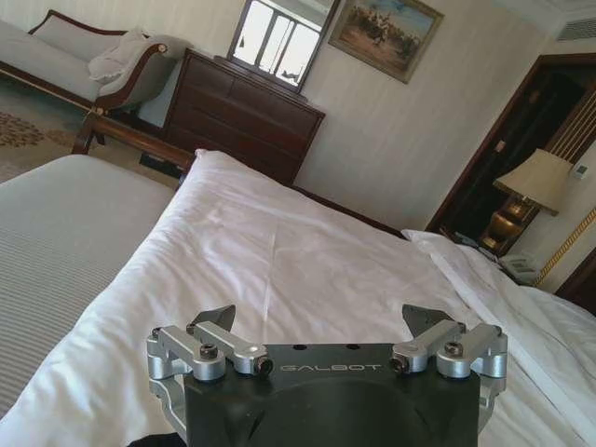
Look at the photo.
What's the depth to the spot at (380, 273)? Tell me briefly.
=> It's 125.4 centimetres away.
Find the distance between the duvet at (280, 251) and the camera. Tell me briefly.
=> Depth: 106.2 centimetres.
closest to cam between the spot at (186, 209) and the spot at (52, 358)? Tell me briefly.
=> Looks like the spot at (52, 358).
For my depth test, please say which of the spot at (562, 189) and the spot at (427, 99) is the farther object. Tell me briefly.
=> The spot at (427, 99) lies farther out.
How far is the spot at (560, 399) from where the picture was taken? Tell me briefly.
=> Around 100.6 centimetres.
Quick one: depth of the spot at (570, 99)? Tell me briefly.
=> Around 305.1 centimetres.
